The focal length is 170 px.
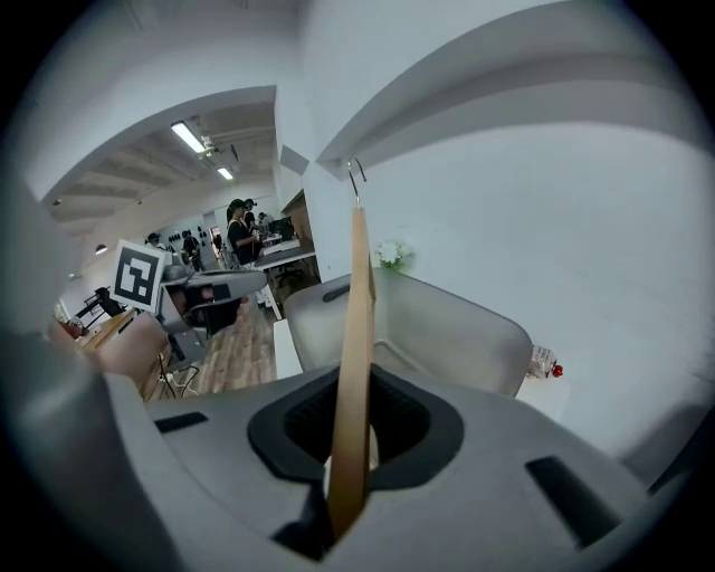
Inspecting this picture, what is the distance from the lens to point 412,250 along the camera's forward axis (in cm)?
66.2

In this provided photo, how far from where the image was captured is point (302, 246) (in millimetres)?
2150

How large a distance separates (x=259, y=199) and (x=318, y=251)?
5.43m

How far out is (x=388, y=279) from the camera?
0.41 meters

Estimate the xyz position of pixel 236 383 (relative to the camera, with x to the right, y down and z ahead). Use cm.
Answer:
(-102.9, 86.4, 111.2)

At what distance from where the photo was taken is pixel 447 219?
475 mm

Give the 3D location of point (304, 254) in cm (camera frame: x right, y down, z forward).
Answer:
(-60.1, -31.0, 182.8)

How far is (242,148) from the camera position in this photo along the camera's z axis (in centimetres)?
295.1

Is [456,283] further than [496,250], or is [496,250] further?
[456,283]

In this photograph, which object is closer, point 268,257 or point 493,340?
point 493,340

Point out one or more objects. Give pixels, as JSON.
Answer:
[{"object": "hanger", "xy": [355, 368]}, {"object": "small red-capped bottle", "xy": [542, 363]}]

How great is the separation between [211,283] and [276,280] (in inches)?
120.35

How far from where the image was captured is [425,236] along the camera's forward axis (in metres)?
0.58

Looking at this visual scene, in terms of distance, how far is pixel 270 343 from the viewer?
62.25 inches

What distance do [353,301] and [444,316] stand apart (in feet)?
0.80

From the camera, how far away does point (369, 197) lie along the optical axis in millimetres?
817

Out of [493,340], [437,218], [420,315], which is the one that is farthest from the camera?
[437,218]

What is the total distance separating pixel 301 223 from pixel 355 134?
2.51 m
